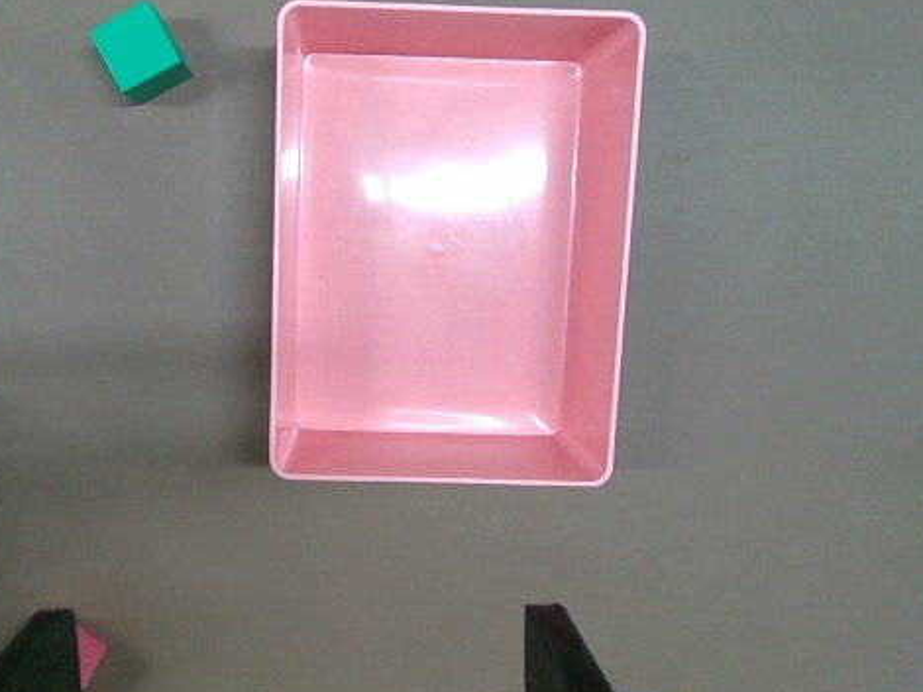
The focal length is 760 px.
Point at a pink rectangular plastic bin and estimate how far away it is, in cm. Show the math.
Location: (613, 260)
Endpoints: (444, 483), (462, 9)
Size in the image = √((462 - 444)² + (483 - 9)²) = 474 px
True size ≈ 32.5 cm
Distance = focal length · true size / size in the image = 760 · 32.5 / 474 = 52.1 cm
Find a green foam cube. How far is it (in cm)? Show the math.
Location: (142, 54)
Endpoints: (108, 70), (174, 35)
Size in the image = √((174 - 108)² + (70 - 35)²) = 75 px
True size ≈ 5.3 cm
Distance = focal length · true size / size in the image = 760 · 5.3 / 75 = 53.7 cm
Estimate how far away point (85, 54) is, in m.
0.59
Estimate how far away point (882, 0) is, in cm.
58.2
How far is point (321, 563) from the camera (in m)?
0.65
